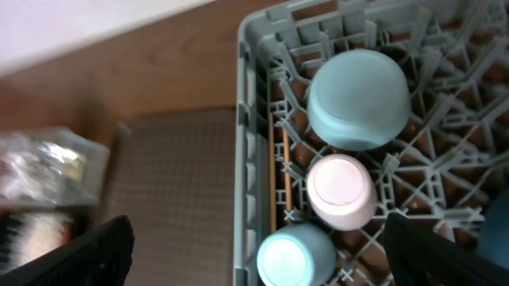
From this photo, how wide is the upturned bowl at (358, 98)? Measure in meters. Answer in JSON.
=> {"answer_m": 0.10}
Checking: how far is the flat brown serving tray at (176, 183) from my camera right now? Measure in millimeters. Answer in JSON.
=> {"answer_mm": 444}
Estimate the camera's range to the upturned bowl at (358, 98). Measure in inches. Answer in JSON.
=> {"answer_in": 11}
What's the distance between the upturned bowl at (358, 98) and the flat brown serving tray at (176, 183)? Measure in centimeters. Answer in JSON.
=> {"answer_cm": 32}
